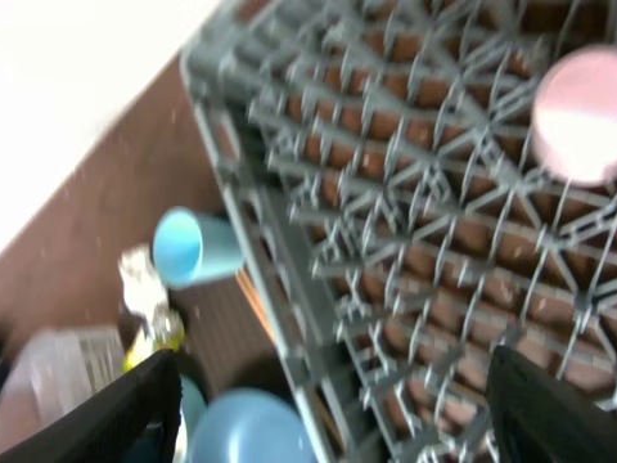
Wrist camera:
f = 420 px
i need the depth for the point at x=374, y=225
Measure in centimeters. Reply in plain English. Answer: The camera is 39.4 centimeters from the point at x=374, y=225.
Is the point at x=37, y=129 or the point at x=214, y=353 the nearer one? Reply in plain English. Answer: The point at x=214, y=353, I think.
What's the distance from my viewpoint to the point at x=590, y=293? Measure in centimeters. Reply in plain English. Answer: The point at x=590, y=293 sits about 28.8 centimeters away.
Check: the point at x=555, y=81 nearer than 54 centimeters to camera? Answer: Yes
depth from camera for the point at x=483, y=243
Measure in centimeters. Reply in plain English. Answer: I'd say 34.0 centimeters.
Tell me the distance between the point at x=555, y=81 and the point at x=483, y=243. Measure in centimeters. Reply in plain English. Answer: Best guess: 14.9 centimeters.
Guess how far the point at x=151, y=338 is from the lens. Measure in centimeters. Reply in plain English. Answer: Around 55.9 centimeters.
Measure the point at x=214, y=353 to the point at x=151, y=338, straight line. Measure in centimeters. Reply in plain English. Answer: About 9.4 centimeters, straight-line.
